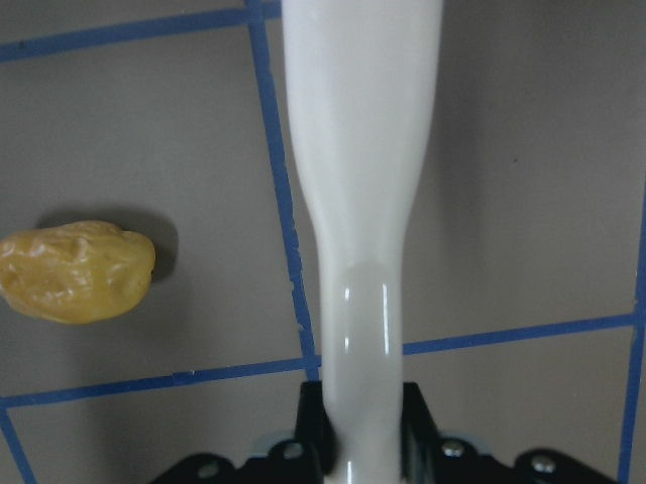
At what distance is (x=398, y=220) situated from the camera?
4.87 inches

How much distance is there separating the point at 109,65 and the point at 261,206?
0.406 ft

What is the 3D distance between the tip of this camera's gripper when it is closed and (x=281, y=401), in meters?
0.215

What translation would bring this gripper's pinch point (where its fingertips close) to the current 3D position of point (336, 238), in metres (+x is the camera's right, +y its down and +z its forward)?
(-0.009, -0.060, -0.038)

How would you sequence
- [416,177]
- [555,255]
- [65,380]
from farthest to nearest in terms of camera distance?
[65,380] > [555,255] > [416,177]

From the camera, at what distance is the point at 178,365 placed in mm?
346

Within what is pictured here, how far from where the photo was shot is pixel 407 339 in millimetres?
345

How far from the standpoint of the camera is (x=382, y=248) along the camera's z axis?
0.401 ft

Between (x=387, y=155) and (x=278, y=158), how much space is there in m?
0.192

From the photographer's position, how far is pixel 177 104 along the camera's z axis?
0.287 m

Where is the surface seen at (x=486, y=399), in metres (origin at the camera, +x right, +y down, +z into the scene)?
(0.122, 0.126, 0.363)

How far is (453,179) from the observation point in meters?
0.308

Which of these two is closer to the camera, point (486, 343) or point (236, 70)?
point (236, 70)

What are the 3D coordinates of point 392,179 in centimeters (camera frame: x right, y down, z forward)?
(1.6, -1.5, 11.9)

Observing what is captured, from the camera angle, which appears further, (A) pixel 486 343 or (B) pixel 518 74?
(A) pixel 486 343

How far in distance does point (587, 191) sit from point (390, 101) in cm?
25.4

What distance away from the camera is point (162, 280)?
324 millimetres

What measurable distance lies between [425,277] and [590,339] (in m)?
0.138

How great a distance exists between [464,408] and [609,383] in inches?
4.48

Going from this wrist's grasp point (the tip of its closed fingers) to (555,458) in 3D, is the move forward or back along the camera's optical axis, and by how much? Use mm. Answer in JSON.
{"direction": "back", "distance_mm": 55}

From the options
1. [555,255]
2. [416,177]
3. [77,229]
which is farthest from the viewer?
[555,255]

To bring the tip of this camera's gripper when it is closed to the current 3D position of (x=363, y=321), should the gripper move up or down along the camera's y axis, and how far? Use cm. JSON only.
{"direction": "up", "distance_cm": 3.8}

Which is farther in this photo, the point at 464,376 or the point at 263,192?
the point at 464,376

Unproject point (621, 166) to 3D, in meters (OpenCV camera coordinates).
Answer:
(0.193, -0.048, 0.307)

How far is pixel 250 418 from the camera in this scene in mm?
363

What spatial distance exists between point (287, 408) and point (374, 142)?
0.295 meters

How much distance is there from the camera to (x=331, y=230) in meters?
0.122
